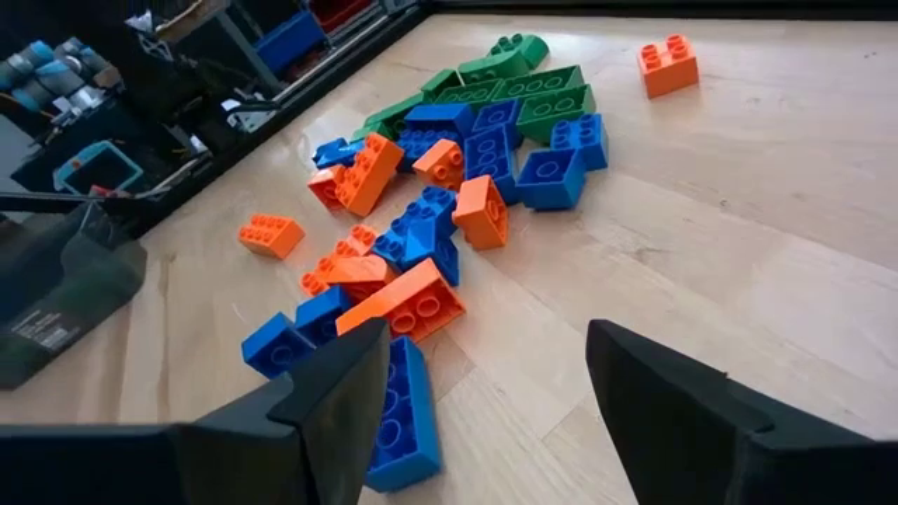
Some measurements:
The arm brings its fingertips to the orange block at <668, 63> by translating the gripper 129 millimetres to the right, 70 millimetres up and 222 millimetres forward.
Distance from the claw tips to the blue block at <553, 173> is estimated at 180 millimetres.
